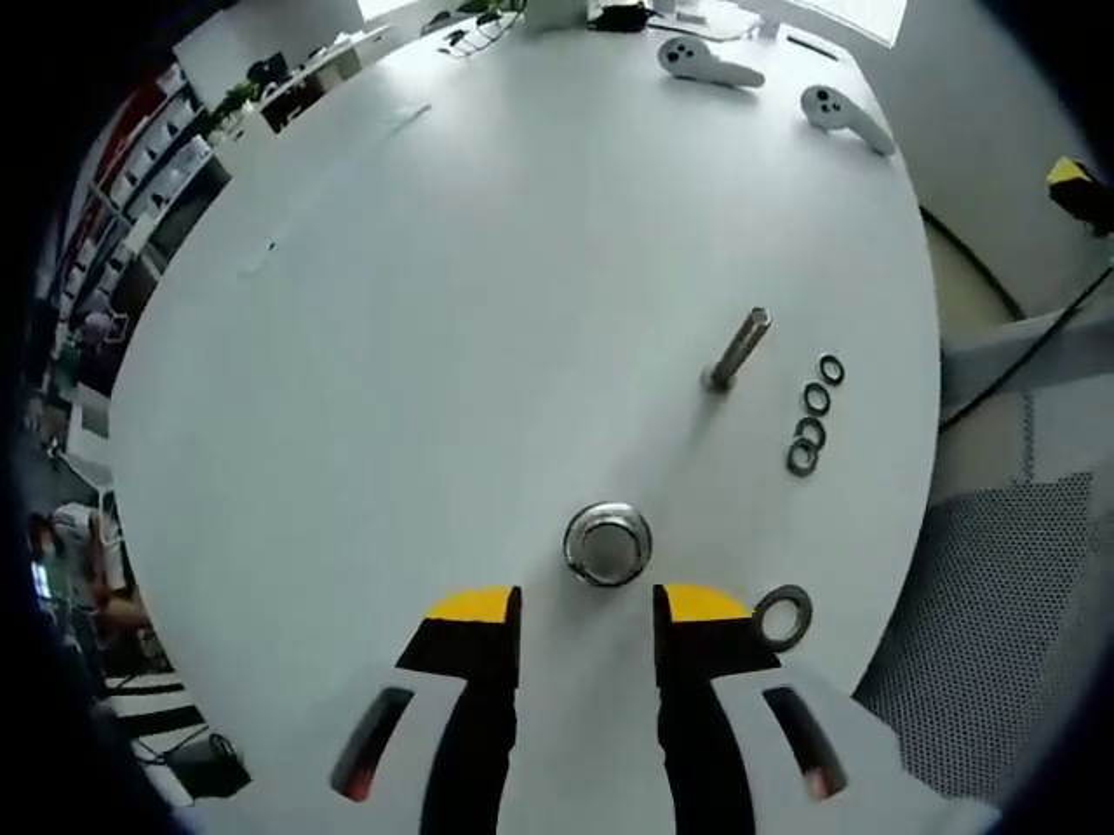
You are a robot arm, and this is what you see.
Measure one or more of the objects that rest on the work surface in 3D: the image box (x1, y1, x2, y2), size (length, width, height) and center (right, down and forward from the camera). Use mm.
1. silver metal cylinder: [701, 308, 773, 393]; [14, 8, 61]; [75, -26, 144] mm

